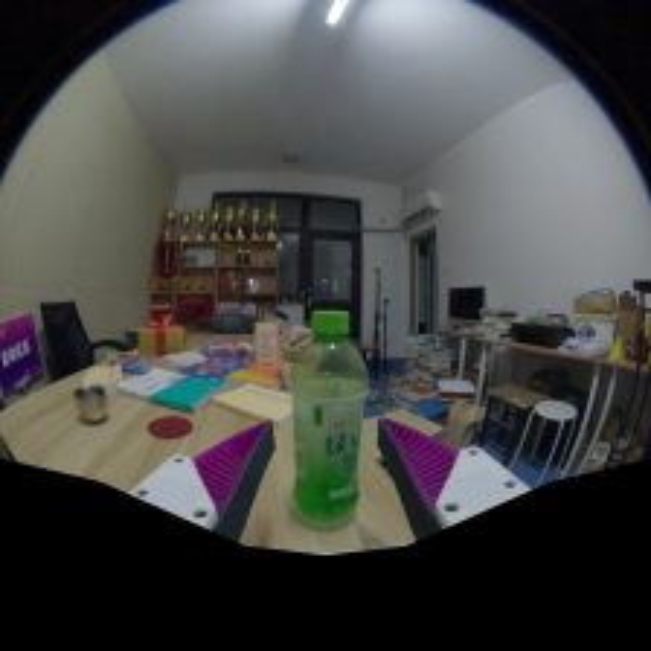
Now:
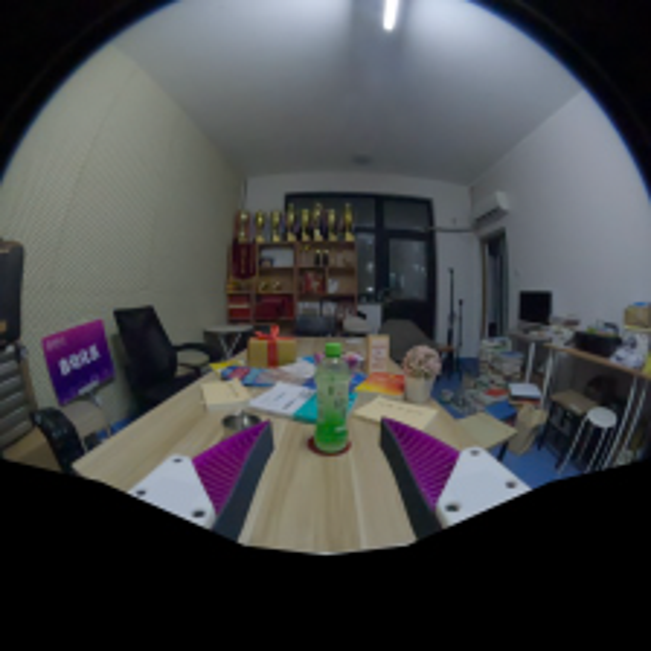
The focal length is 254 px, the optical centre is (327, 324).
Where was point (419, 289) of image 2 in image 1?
[344, 289]
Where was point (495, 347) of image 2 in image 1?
[421, 344]
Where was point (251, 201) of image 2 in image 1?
[180, 200]
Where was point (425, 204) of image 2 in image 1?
[354, 205]
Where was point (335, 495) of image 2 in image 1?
hidden
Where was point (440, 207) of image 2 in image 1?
[368, 208]
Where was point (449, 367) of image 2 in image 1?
[375, 367]
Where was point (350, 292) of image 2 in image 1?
[270, 292]
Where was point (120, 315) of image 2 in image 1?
[46, 309]
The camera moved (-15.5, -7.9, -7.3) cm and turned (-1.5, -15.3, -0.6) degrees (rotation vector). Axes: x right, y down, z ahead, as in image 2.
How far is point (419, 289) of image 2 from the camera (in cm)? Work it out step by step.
In image 1: (344, 289)
Lens distortion: small
With the camera's turn undone = (344, 289) rotated by (1.5, 15.3, 0.6) degrees = (416, 281)
Shift in y = 281 - 289 = -8 px, too small to triangulate
Estimated depth: about 353.2 cm
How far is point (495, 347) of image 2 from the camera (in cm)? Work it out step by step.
In image 1: (421, 344)
Lens distortion: too large to triangulate
Estimated depth: about 207.0 cm
